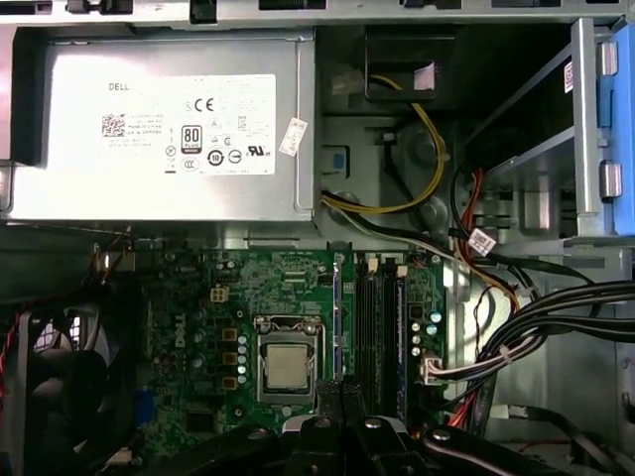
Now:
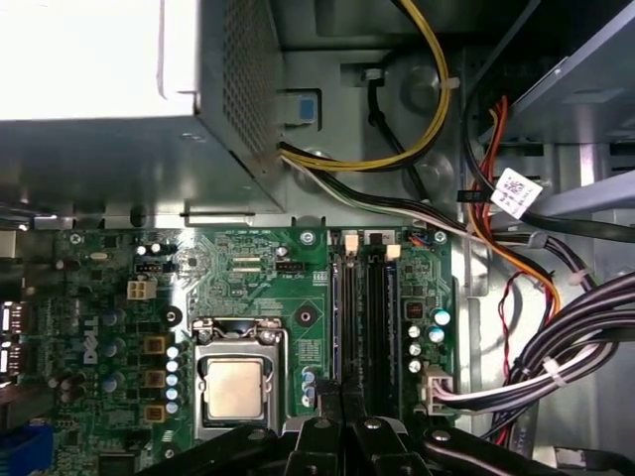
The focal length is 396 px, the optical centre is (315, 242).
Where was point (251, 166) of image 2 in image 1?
[317, 224]
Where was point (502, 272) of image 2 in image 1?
[481, 284]
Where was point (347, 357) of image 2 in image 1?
[368, 344]
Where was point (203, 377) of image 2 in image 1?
[264, 357]
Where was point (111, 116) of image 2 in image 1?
[269, 220]
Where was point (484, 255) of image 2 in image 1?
[467, 272]
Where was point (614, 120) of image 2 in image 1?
[558, 182]
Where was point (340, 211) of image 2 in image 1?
[362, 238]
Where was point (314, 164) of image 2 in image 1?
[346, 207]
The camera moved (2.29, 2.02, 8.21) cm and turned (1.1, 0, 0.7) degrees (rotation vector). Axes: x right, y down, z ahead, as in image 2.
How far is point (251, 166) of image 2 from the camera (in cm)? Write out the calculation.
Match in image 1: (317, 224)
Lens distortion: small
Without the rotation = (317, 224) rotated by (-1.1, 0, -0.7) degrees = (317, 232)
Parallax in x = 317 - 251 = 66 px
Pixels from centre = 317 - 315 = 2 px
Depth = (focal length * move right - pixels from centre * move ahead) / parallax = (396 * 2.29 - 2 * 8.21) / 66 = (906.84 - 16.42) / 66 = 890.42 / 66 = 13.5 cm
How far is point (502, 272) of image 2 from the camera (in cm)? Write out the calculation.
Match in image 1: (481, 284)
Lens distortion: small
Without the rotation = (481, 284) rotated by (-1.1, 0, -0.7) degrees = (482, 290)
Parallax in x = 482 - 502 = -20 px
Pixels from centre = 482 - 315 = 167 px
Depth = (focal length * move right - pixels from centre * move ahead) / parallax = (396 * 2.29 - 167 * 8.21) / (-20) = (906.84 - 1371.07) / (-20) = -464.23 / (-20) = 23.2 cm
